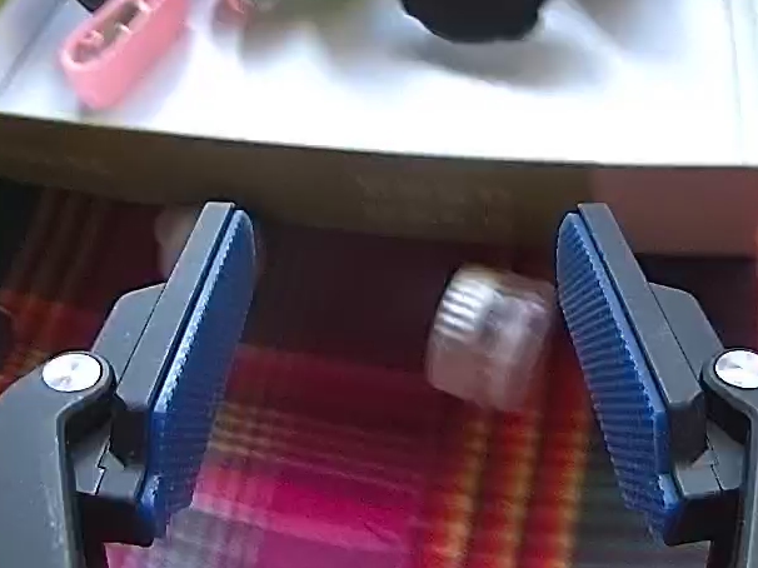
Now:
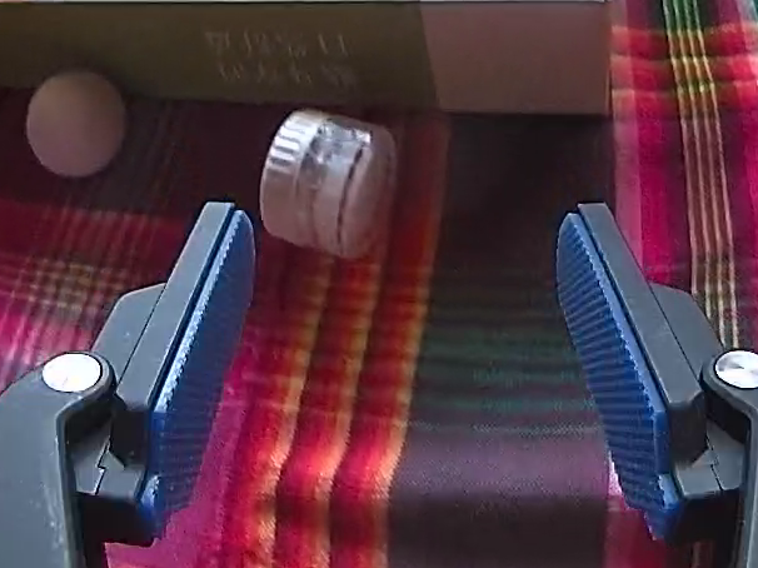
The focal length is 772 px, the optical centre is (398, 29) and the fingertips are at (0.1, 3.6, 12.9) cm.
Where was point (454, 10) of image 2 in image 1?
[630, 172]
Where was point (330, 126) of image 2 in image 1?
[501, 290]
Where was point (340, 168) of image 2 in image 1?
[513, 333]
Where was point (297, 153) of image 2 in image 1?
[468, 319]
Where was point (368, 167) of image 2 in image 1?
[535, 326]
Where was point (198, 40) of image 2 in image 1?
[346, 180]
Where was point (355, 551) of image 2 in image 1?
out of view
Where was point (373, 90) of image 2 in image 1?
[526, 234]
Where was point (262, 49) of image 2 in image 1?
[416, 194]
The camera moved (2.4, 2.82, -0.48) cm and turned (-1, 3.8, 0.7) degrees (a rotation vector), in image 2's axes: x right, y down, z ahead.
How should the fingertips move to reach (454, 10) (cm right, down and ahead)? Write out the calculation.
Match in image 1: (630, 172)
Lens distortion: small
Without the rotation = (630, 172) rotated by (1, -3.8, -0.7) degrees = (576, 153)
Disparity in y = 153 - 10 = 143 px
Pixels from centre = 153 - 29 = 124 px
Depth = (focal length * move down - pixels from centre * move ahead) / disparity = (772 * 2.82 - 124 * (-0.48)) / 143 = (2177.04 - (-59.52)) / 143 = 2236.56 / 143 = 15.6 cm
Right of the camera = (x - centre x) * depth / focal length = (454 - 398) * 15.6 / 772 = 1.1 cm
Down from the camera = (y - centre y) * depth / focal length = (10 - 29) * 15.6 / 772 = -0.4 cm
From the fingertips = (right, down, depth) - fingertips = (1.1, -0.4, 15.6) - (0.1, 3.6, 12.9) = (1.0, -4.0, 2.7) cm
If I closed now, would that point be between the fingertips? no
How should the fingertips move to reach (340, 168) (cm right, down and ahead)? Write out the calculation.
Match in image 1: (513, 333)
Lens distortion: too large to triangulate
Depth ≈ 14.0 cm
Right of the camera = (x - centre x) * depth / focal length = (340 - 398) * 14.0 / 772 = -1.1 cm
Down from the camera = (y - centre y) * depth / focal length = (168 - 29) * 14.0 / 772 = 2.5 cm
From the fingertips = (right, down, depth) - fingertips = (-1.1, 2.5, 14.0) - (0.1, 3.6, 12.9) = (-1.2, -1.1, 1.1) cm
If I closed now, would that point be between the fingertips? maybe
